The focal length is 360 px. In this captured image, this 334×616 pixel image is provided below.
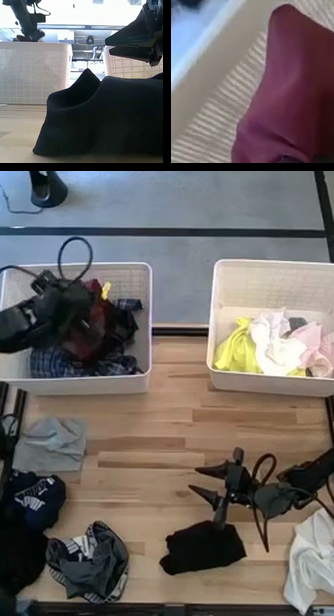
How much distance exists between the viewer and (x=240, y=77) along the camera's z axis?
0.686ft

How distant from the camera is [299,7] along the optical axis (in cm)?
20.7

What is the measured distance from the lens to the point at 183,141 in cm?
20.8

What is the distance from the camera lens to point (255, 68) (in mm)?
211

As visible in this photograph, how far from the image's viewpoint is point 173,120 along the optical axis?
197 mm

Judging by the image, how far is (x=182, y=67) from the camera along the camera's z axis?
19.0cm

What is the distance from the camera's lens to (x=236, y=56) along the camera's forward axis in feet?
0.657

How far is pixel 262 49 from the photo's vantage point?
0.681 ft

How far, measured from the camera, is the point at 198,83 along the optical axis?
0.195 meters
